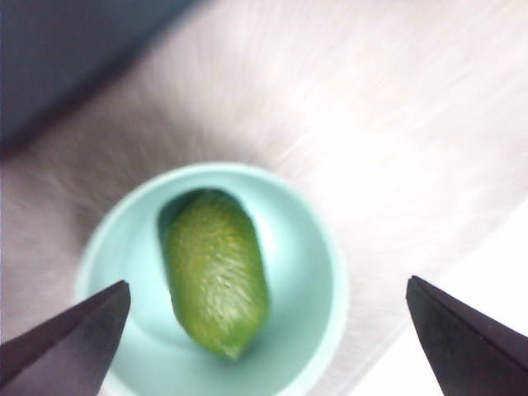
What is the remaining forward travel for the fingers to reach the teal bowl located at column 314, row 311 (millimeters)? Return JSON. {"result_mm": 57}
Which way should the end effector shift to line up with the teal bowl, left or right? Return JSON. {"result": "right"}
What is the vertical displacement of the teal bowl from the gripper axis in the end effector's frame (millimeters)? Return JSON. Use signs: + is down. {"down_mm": 52}
